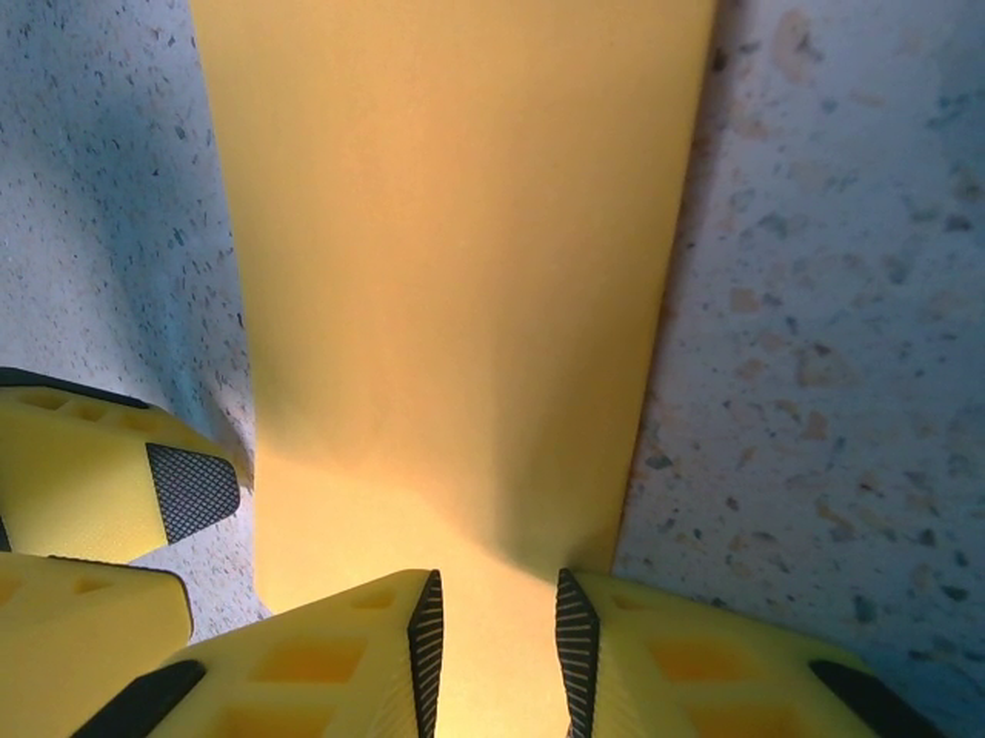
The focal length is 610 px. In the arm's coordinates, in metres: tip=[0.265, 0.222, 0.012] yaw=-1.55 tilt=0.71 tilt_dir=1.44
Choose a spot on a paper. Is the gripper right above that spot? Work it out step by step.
Paper: pixel (462, 275)
Spot straight below the gripper: (530, 576)
Gap right in the image ≈ -0.012 m
Gap up in the image ≈ 0.047 m
Image right, in the arm's axes = (cos(yaw), sin(yaw)) = (cos(-1.55), sin(-1.55)) = (0.021, -1.000)
Image up, in the arm's axes = (-sin(yaw), cos(yaw)) = (1.000, 0.021)
Move = gap right × image right + gap up × image up = -0.012 × (0.021, -1.000) + 0.047 × (1.000, 0.021) = (0.047, 0.013) m
Goal = tip + move = (0.265, 0.222) + (0.047, 0.013) = (0.312, 0.235) m
Distance to move = √(0.047² + 0.013²) = 0.049 m
Lined up (within 0.02 m)? 0.049 ≥ 0.02, so no
